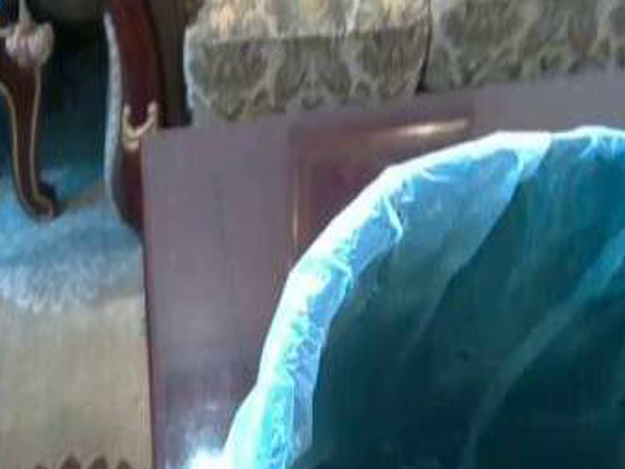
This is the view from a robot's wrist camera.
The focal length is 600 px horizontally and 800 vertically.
> Checking: how far is the spot at pixel <84, 180> from the spot at pixel <110, 239>?
1: 0.23 metres 2: 0.14 metres
2: 0.14 metres
> Depth-wise, the spot at pixel <84, 180> or the spot at pixel <276, 58>: which comes first?
1: the spot at pixel <276, 58> 2: the spot at pixel <84, 180>
1: the spot at pixel <276, 58>
> Of the spot at pixel <344, 17> and the spot at pixel <232, 248>, which lies nearer to the camera?
1: the spot at pixel <344, 17> 2: the spot at pixel <232, 248>
2: the spot at pixel <232, 248>
> Need depth of the spot at pixel <93, 72> from the camera.
1: 1.32 metres 2: 2.19 metres
1: 1.32 metres
